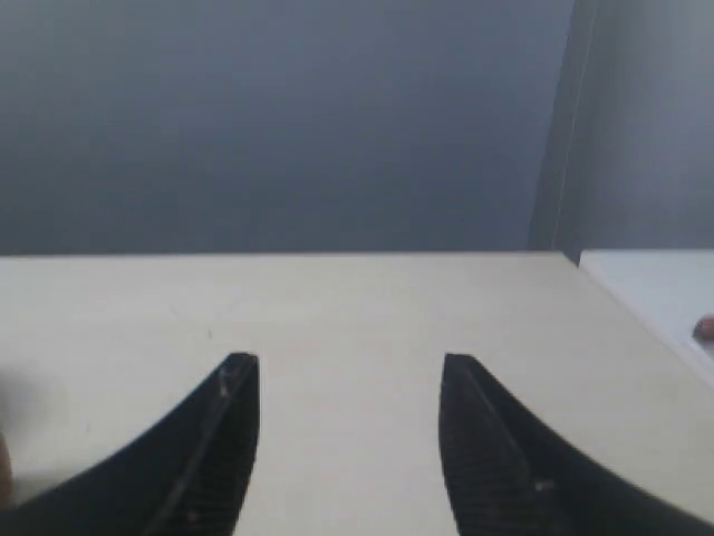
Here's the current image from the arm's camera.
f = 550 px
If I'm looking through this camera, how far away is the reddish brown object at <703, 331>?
52.4 cm
